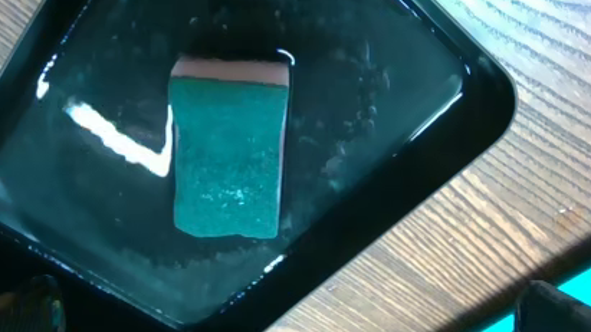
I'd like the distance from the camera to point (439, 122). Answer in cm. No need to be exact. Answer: ~25cm.
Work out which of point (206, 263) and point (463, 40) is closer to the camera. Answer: Point (463, 40).
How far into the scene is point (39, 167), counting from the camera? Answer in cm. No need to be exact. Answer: ~26cm.
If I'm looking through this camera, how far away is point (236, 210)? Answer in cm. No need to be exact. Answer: ~24cm.
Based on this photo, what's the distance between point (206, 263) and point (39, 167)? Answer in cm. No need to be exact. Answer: ~11cm.
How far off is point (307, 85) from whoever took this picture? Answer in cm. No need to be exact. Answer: ~24cm.
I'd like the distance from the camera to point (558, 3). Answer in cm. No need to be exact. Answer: ~22cm.
